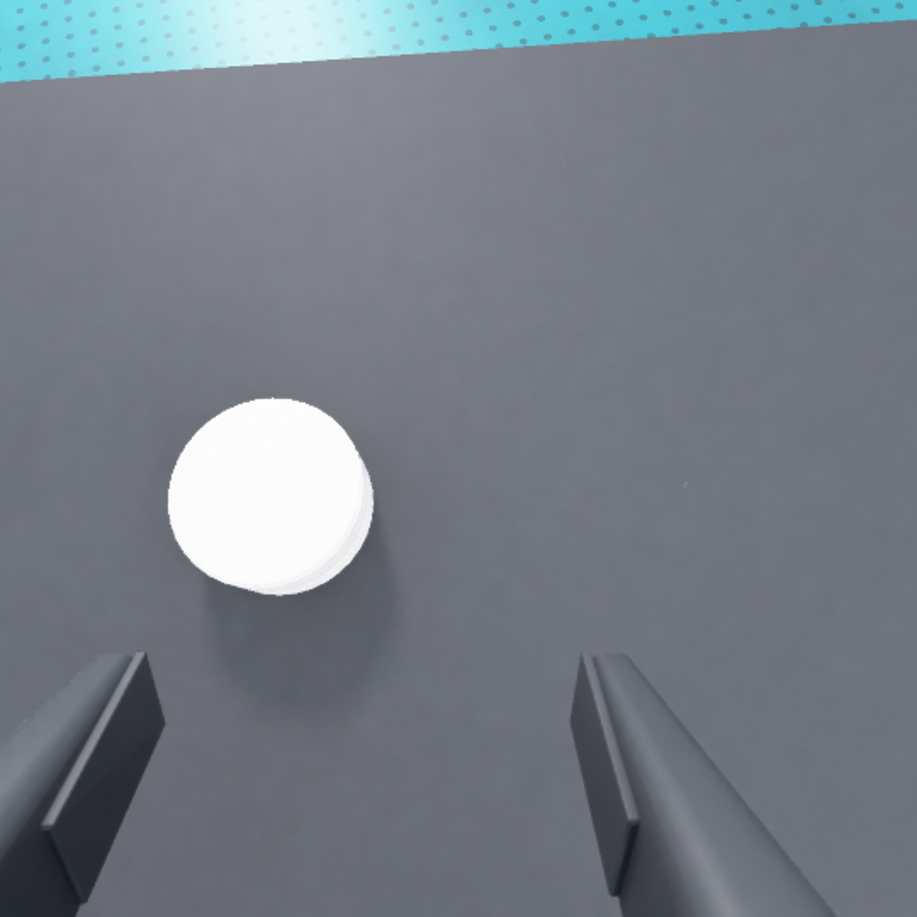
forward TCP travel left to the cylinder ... 7cm.
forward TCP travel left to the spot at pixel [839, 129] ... 18cm.
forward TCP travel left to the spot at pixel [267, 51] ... 22cm.
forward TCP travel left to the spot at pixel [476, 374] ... 12cm.
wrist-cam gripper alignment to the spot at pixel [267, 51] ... 5cm to the left, 11cm up.
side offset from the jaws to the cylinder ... 3cm to the left.
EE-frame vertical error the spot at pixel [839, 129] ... 8cm up.
